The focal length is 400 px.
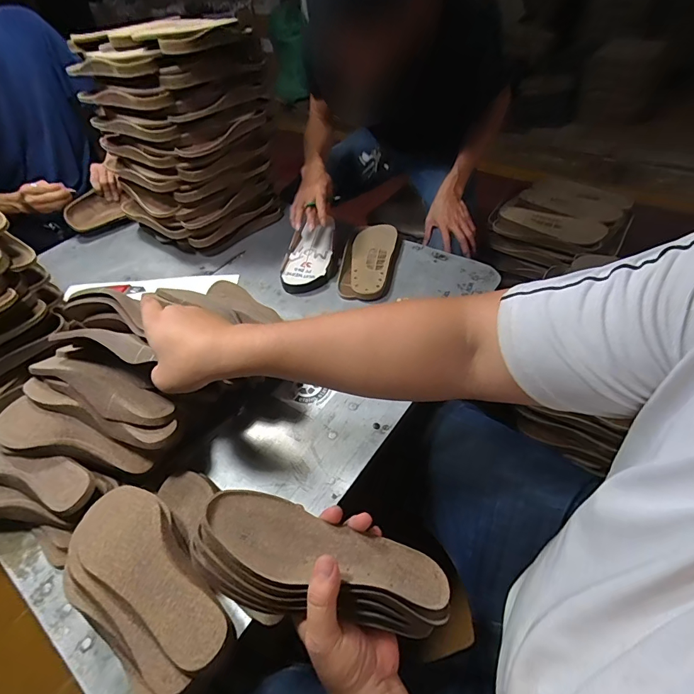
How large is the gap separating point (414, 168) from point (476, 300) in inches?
34.72

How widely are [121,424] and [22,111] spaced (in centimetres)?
108.0

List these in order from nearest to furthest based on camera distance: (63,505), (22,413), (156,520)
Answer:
(156,520), (63,505), (22,413)

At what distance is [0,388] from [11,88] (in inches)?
34.91

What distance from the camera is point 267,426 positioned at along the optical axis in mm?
642

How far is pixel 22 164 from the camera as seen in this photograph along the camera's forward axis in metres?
1.104

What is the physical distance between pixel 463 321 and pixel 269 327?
201mm

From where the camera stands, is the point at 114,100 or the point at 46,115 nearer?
the point at 114,100

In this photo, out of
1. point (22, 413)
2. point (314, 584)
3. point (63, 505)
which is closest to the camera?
point (314, 584)

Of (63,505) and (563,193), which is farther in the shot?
(563,193)

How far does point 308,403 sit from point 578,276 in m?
0.445

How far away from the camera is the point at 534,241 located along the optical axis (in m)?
1.007

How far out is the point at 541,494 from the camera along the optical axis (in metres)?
0.530

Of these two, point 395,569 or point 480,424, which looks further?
point 480,424

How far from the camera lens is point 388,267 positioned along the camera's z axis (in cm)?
86.4

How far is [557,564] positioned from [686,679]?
0.155m

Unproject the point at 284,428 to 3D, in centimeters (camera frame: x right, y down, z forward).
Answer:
(-9.8, 12.9, 63.5)

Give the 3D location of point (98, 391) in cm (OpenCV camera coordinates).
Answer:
(-33.0, 5.9, 53.5)

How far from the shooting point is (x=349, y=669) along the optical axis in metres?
0.334

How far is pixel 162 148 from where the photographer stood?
0.776 metres

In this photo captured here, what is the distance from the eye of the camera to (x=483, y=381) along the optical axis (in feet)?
1.276

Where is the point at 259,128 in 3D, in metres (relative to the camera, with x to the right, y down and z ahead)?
(-0.195, -0.488, 0.901)

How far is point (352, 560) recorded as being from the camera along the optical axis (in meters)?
0.385
